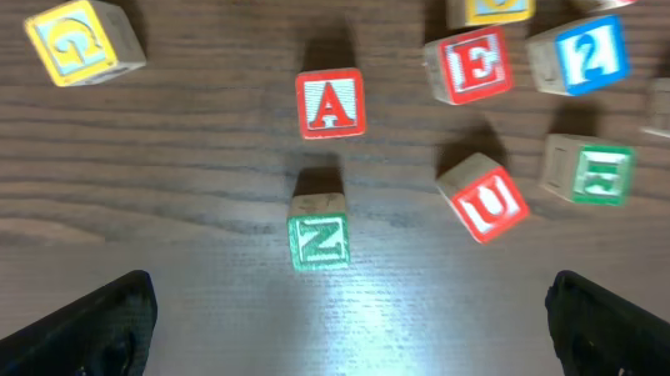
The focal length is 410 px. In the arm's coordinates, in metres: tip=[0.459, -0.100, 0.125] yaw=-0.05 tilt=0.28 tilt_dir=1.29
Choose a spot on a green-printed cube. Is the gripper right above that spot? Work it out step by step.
Green-printed cube: pixel (318, 215)
Going straight down, the gripper lands at: (330, 170)
Offset right in the image ≈ -0.006 m
Offset up in the image ≈ -0.016 m
Image right, in the arm's axes = (cos(yaw), sin(yaw)) = (cos(-0.05), sin(-0.05)) = (0.999, -0.050)
Image up, in the arm's axes = (-sin(yaw), cos(yaw)) = (0.050, 0.999)
Move = offset right × image right + offset up × image up = -0.006 × (0.999, -0.050) + (-0.016) × (0.050, 0.999) = (-0.007, -0.016) m
Target = tip + move = (0.459, -0.100) + (-0.007, -0.016) = (0.452, -0.116) m
Length of the move = √((-0.007)² + (-0.016)²) = 0.017 m
Lined up (within 0.02 m)? 0.017 < 0.02, so yes
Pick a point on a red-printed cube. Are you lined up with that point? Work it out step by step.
Red-printed cube: pixel (333, 118)
Going straight down, the gripper lands at: (330, 170)
Offset right in the image ≈ 0.000 m
Offset up in the image ≈ 0.031 m
Image right, in the arm's axes = (cos(yaw), sin(yaw)) = (cos(-0.05), sin(-0.05)) = (0.999, -0.050)
Image up, in the arm's axes = (-sin(yaw), cos(yaw)) = (0.050, 0.999)
Move = offset right × image right + offset up × image up = 0.000 × (0.999, -0.050) + 0.031 × (0.050, 0.999) = (0.002, 0.031) m
Target = tip + move = (0.459, -0.100) + (0.002, 0.031) = (0.461, -0.069) m
Length of the move = √(0.002² + 0.031²) = 0.031 m
Lined up (within 0.02 m)? 0.031 ≥ 0.02, so no
